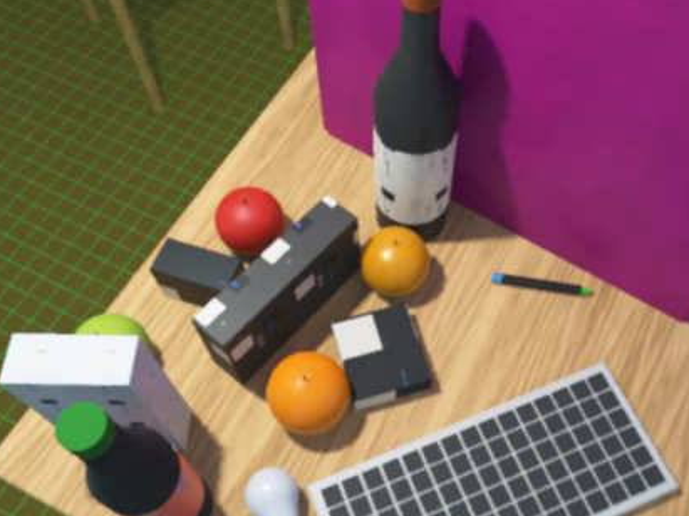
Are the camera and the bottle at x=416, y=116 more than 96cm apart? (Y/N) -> N
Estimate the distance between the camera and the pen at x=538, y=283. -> 72.5cm
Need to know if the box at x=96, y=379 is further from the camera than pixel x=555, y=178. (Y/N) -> N
